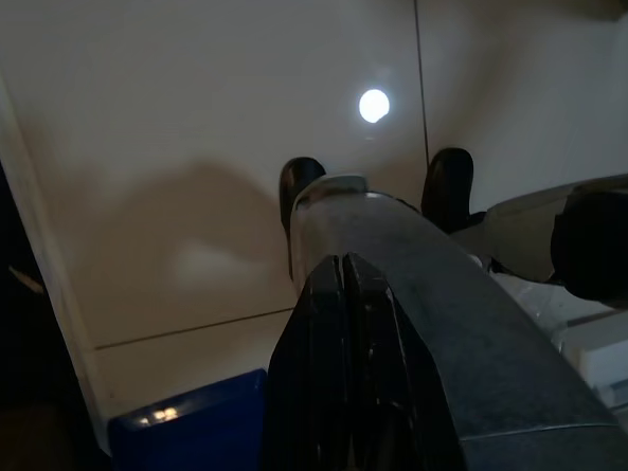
I'd like the distance from the camera to the surface at 368,276.
=> 0.091 m
I'm trying to tell which is farther from the camera, the surface at 446,320 or the surface at 95,426.
=> the surface at 95,426
what depth is the surface at 274,367 at
=> 0.075 m
